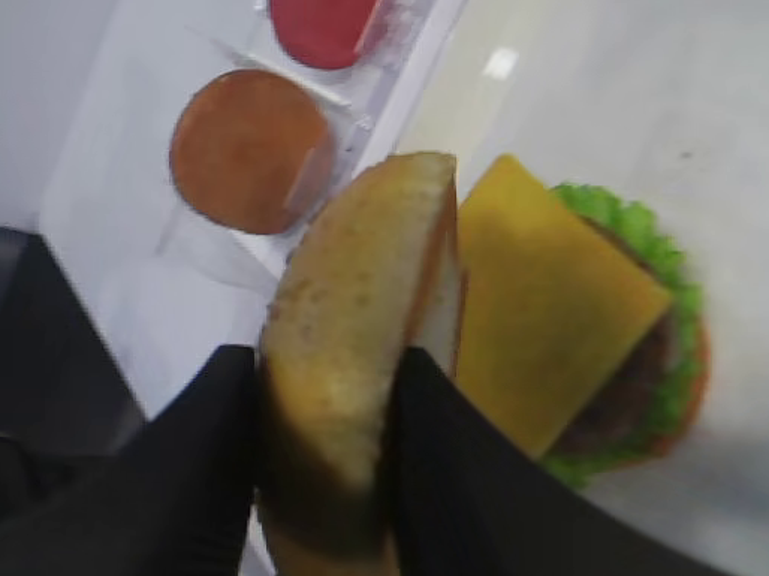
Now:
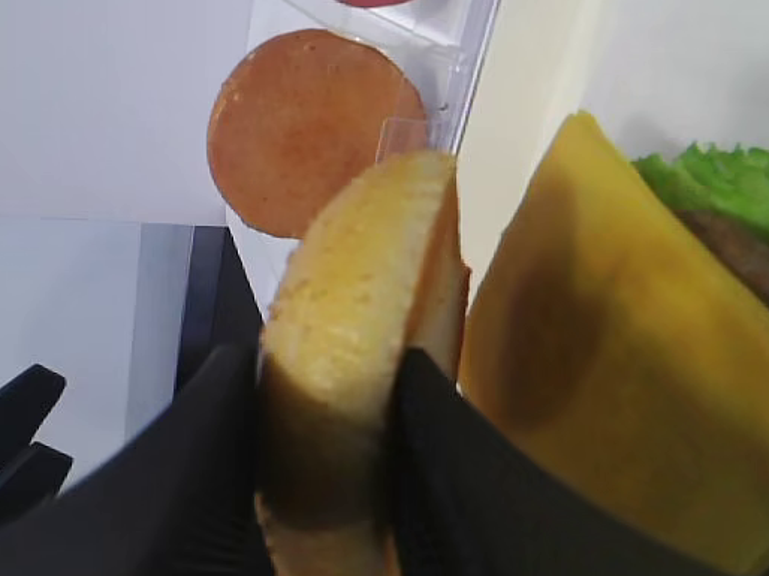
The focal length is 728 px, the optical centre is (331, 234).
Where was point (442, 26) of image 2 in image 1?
[345, 94]
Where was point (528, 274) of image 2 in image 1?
[460, 242]
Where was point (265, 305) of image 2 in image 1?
[95, 303]
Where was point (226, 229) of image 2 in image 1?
[33, 234]
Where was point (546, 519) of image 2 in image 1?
on the gripper
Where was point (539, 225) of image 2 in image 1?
[471, 214]
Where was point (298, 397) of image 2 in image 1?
moved
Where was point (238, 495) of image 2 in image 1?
on the gripper
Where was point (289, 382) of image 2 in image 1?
moved
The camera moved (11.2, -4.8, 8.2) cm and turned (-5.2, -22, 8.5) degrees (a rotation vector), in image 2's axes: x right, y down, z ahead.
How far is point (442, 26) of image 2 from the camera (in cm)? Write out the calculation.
Match in image 1: (345, 94)
Lens distortion: small
Corrected for the turn = (345, 94) rotated by (5.2, 22, -8.5) degrees = (615, -14)
Parallax in x = 615 - 442 = 173 px
Pixels from centre = 615 - 331 = 284 px
Depth = (focal length × move right - pixels from centre × move ahead) / parallax = (728 × 11.2 - 284 × 8.2) / 173 = (8153.6 - 2328.8) / 173 = 5824.8 / 173 = 33.7 cm
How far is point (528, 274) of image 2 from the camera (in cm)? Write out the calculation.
Match in image 1: (460, 242)
Lens distortion: small
Corrected for the turn = (460, 242) rotated by (5.2, 22, -8.5) degrees = (782, 125)
Parallax in x = 782 - 528 = 254 px
Pixels from centre = 782 - 331 = 451 px
Depth = (focal length × move right - pixels from centre × move ahead) / parallax = (728 × 11.2 - 451 × 8.2) / 254 = (8153.6 - 3698.2) / 254 = 4455.4 / 254 = 17.5 cm
